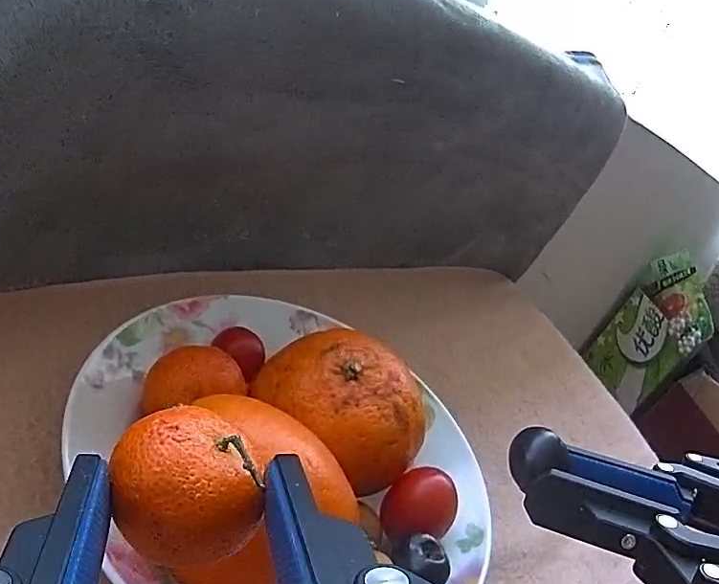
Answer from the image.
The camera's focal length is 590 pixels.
1. Distance of point (200, 328) from the lens (millimeters)? Roughly is fine. Format: JSON
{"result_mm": 254}
2. What depth does the camera see point (92, 377) at (millimeters)? Roughly is fine. Format: JSON
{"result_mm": 200}
3. I need to know: is point (466, 12) over 200 millimeters from the camera? Format: JSON
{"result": true}
4. depth of point (540, 384)
Measure in millimeters. Roughly is fine. Format: JSON
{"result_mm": 403}
5. Quick one: depth of point (323, 465) (millimeters)? Roughly is fine. Format: JSON
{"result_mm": 174}
6. Answer this for the image: point (351, 440) closer to the camera than point (533, 111)? Format: JSON
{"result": true}
